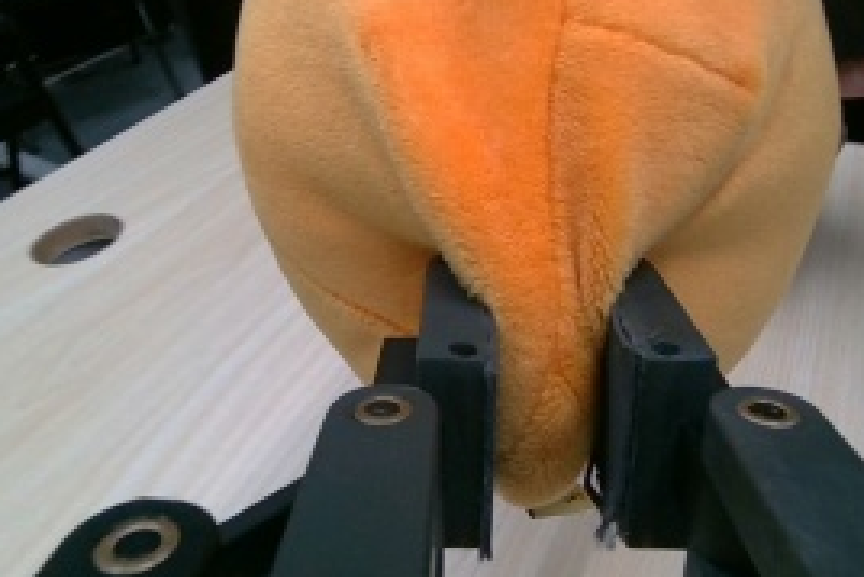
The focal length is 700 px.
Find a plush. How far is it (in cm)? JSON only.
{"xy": [536, 98], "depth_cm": 8.2}
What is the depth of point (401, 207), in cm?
8.9
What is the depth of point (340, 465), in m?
0.06
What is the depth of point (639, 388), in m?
0.08
